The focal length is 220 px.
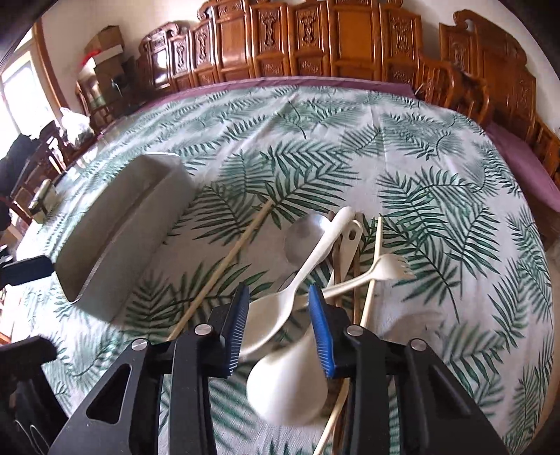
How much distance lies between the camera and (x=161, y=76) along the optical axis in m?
1.161

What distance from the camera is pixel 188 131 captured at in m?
0.389

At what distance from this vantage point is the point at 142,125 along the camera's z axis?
0.525 meters

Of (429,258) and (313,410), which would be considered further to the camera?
(429,258)

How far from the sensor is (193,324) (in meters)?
0.160

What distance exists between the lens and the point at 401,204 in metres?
0.203

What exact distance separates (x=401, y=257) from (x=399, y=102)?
1.353ft

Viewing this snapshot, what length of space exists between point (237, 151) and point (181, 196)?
0.394 feet

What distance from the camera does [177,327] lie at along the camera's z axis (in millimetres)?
157

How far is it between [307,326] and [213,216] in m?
0.151

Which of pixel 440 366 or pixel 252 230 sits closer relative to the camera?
pixel 440 366

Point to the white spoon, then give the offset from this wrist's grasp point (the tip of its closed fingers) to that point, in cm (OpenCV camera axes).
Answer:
(280, 308), offset (0.0, 1.5, 1.9)

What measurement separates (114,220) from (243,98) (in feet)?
1.354

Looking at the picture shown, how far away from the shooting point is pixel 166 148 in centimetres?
36.0

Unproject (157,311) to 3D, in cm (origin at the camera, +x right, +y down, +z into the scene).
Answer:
(-11.3, 7.0, 17.0)

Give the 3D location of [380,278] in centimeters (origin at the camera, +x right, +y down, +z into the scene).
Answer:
(7.3, 3.0, 14.2)

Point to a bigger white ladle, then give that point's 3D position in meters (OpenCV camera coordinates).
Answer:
[287, 385], at (0.005, 0.089, 0.107)

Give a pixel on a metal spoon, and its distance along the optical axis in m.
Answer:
[302, 238], 0.186 m

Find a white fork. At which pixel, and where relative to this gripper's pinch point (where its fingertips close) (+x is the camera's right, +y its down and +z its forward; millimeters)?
[385, 271], offset (76, -11, 13)

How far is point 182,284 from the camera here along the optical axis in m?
0.184

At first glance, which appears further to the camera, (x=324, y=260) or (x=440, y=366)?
(x=324, y=260)
